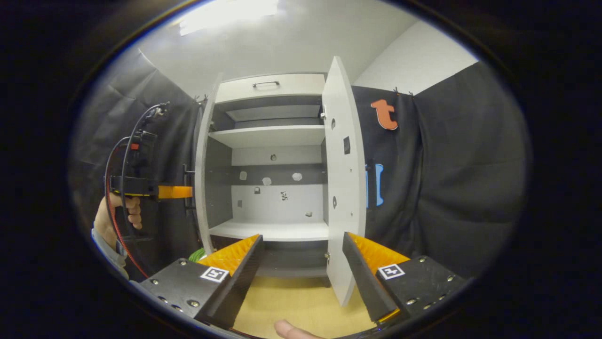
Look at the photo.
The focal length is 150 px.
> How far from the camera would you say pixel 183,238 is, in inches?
Maybe 28.2 in.
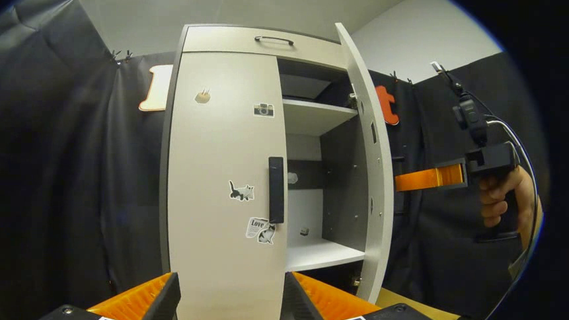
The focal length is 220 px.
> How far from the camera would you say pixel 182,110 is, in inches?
Maybe 16.3 in.
